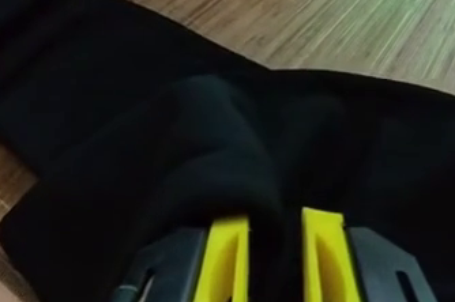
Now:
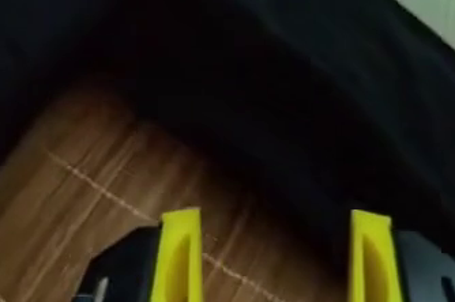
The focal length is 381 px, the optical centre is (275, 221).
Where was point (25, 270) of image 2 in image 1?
out of view
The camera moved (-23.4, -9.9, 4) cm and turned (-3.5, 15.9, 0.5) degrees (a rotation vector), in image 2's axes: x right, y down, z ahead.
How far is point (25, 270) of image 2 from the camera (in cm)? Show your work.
In image 1: out of view, so can't triangulate
Depth ≈ 13.6 cm
